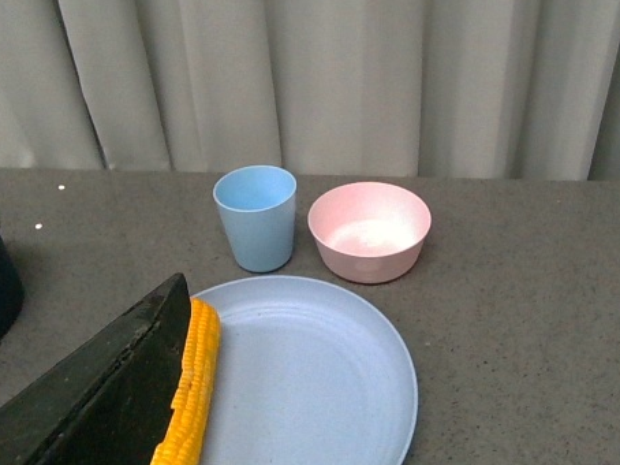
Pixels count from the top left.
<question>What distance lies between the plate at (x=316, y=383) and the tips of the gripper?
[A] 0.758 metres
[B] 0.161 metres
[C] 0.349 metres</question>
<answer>C</answer>
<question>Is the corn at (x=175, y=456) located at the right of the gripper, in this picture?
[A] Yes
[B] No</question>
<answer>B</answer>
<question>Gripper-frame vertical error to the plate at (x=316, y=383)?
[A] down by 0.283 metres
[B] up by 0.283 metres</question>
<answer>A</answer>
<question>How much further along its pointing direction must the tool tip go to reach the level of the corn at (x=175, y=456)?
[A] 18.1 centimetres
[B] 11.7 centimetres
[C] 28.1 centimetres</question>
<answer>B</answer>
